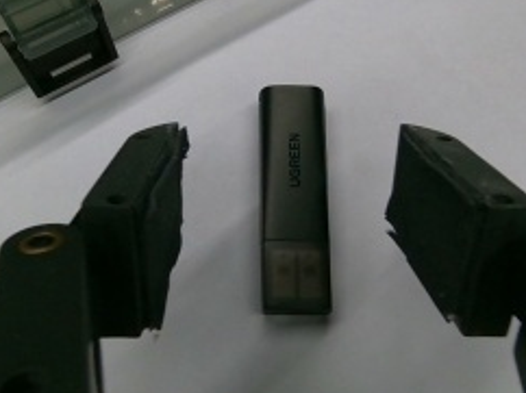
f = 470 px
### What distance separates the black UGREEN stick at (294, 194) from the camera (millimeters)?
Close to 119 mm.

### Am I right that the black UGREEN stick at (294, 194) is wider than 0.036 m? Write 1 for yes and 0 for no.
0

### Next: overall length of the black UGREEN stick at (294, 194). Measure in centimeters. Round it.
around 6 cm

